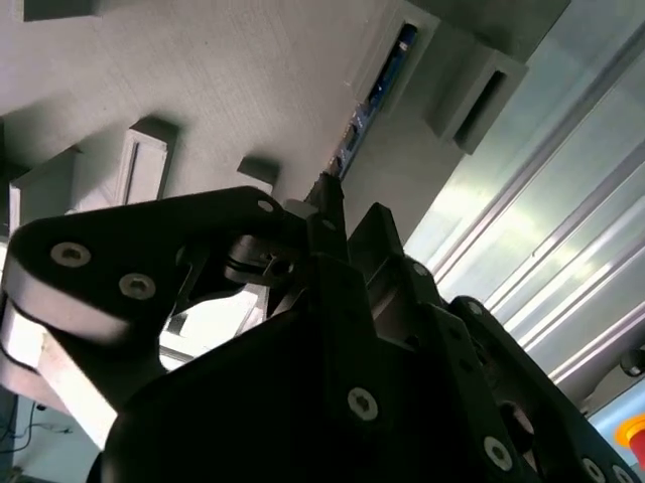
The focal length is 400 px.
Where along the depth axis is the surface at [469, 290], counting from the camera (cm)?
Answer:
22.5 cm
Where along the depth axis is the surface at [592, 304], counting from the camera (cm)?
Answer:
22.8 cm
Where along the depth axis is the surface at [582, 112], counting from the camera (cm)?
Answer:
17.0 cm
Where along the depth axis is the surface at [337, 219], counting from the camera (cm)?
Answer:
13.0 cm
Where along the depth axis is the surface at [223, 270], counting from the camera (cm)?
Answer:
10.9 cm
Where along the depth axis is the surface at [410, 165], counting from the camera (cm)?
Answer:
18.1 cm
